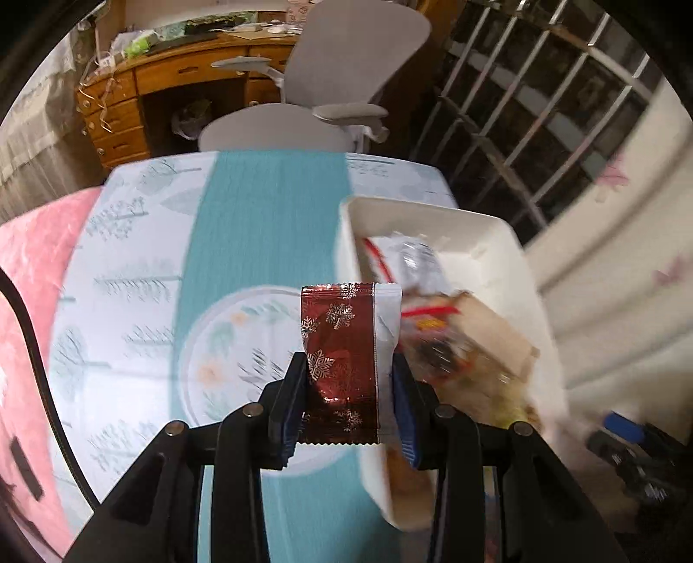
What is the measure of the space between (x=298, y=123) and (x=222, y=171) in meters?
0.570

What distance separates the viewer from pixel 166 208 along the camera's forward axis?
0.317 m

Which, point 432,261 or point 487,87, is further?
point 487,87

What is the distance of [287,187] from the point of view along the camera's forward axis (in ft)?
1.239

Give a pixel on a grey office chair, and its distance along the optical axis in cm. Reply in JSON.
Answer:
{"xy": [329, 87], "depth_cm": 67.0}

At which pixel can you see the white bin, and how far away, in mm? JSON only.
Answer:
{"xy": [432, 216], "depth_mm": 308}

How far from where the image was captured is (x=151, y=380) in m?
0.223

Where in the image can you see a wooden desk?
(173, 82)

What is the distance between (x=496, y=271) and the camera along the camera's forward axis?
34.9 cm

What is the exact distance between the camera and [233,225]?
1.079 feet

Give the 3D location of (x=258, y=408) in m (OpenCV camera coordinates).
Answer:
(-0.026, 0.035, 0.073)

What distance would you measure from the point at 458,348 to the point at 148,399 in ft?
1.118

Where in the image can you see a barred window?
[541,100]

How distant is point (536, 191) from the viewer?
0.427 m

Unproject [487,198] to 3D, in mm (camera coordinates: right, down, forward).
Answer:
(356, -236, 567)

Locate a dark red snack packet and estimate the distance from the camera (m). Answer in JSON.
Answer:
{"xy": [342, 359], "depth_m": 0.101}

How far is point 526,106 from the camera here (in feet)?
1.233

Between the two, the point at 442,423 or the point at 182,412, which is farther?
the point at 182,412

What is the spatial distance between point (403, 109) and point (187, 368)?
989mm

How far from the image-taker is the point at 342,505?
0.212m

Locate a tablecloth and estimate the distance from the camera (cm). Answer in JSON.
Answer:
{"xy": [260, 243], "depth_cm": 32.5}

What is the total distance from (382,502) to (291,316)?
21.1 centimetres

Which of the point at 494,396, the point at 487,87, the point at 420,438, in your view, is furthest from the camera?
the point at 487,87
